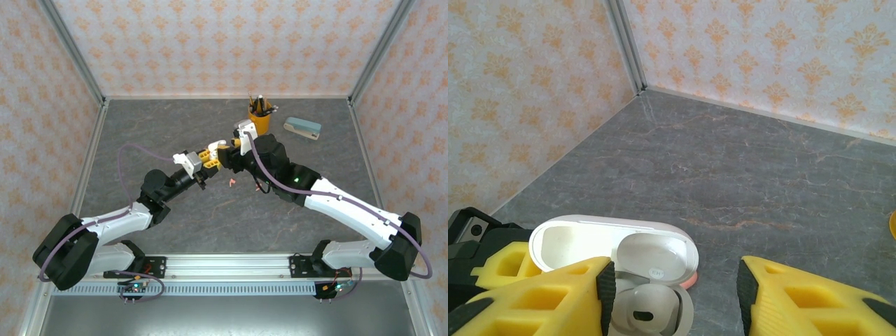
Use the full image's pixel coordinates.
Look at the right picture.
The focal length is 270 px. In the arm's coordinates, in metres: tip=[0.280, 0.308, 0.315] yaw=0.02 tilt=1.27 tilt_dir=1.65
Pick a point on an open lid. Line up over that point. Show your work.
Open lid: at (651, 255)
Spot straight below the gripper: (681, 280)
Error right in the image ≈ -0.011 m
Error up in the image ≈ 0.009 m
Image right, in the arm's axes = (cos(yaw), sin(yaw)) = (cos(0.02), sin(0.02)) = (1.000, 0.020)
Image up, in the arm's axes = (-sin(yaw), cos(yaw)) = (-0.020, 1.000)
Move = error right × image right + error up × image up = -0.011 × (1.000, 0.020) + 0.009 × (-0.020, 1.000) = (-0.011, 0.009) m
New position = tip + move = (0.280, 0.308) + (-0.011, 0.009) = (0.269, 0.317) m
Length of the move = √((-0.011)² + 0.009²) = 0.014 m
Lined up before the move (within 0.02 m)? 0.014 < 0.02, so yes
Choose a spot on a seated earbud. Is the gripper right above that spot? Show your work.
Seated earbud: at (644, 312)
Spot straight below the gripper: (681, 280)
Error right in the image ≈ -0.015 m
Error up in the image ≈ -0.008 m
Image right, in the arm's axes = (cos(yaw), sin(yaw)) = (cos(0.02), sin(0.02)) = (1.000, 0.020)
Image up, in the arm's axes = (-sin(yaw), cos(yaw)) = (-0.020, 1.000)
Move = error right × image right + error up × image up = -0.015 × (1.000, 0.020) + (-0.008) × (-0.020, 1.000) = (-0.015, -0.008) m
New position = tip + move = (0.280, 0.308) + (-0.015, -0.008) = (0.265, 0.300) m
Length of the move = √((-0.015)² + (-0.008)²) = 0.017 m
Lined up (within 0.02 m)? 0.017 < 0.02, so yes
